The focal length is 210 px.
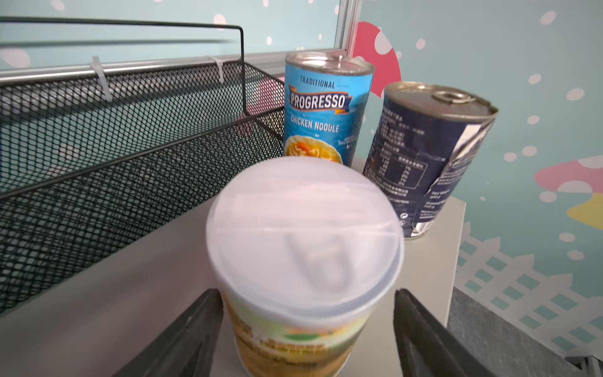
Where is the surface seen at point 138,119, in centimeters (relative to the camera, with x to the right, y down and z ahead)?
(-21.6, -7.5, 27.3)

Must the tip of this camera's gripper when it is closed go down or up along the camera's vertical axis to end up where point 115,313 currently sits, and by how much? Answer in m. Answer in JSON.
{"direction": "down", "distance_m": 0.022}

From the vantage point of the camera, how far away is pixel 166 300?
0.133 meters

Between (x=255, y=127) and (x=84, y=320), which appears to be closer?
(x=84, y=320)

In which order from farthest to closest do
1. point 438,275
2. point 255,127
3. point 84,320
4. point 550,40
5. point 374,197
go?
point 550,40 > point 255,127 > point 438,275 > point 84,320 > point 374,197

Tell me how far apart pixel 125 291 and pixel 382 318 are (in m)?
0.166

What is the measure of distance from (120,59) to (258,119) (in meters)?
0.202

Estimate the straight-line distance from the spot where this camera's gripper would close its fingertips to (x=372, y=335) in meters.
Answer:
0.066

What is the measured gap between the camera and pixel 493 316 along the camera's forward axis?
1.636 feet

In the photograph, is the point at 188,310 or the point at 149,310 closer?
the point at 188,310

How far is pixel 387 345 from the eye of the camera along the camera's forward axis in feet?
0.412

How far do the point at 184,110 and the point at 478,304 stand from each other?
2.433 feet

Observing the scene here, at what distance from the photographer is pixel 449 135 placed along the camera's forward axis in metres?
0.131

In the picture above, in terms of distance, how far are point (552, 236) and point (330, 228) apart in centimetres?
59.9

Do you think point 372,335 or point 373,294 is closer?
point 373,294

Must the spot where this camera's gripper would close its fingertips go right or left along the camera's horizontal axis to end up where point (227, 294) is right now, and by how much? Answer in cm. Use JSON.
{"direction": "left", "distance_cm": 2.2}

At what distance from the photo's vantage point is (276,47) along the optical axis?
0.415m

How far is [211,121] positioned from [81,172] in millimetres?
236

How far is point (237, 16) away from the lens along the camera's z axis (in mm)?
341

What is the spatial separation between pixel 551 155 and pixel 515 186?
7.4 centimetres

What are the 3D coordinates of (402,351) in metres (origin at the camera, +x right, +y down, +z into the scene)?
(0.039, 0.065, 0.086)

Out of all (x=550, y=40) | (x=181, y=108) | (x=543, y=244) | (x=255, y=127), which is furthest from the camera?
(x=543, y=244)

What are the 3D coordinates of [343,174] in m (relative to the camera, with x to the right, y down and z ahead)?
(0.017, -0.003, 0.095)

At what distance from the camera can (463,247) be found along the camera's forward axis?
1.777 feet

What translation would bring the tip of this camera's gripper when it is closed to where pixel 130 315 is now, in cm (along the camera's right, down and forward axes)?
(-10.3, 2.3, 3.0)

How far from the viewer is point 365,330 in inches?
5.14

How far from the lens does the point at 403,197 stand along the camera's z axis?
164 millimetres
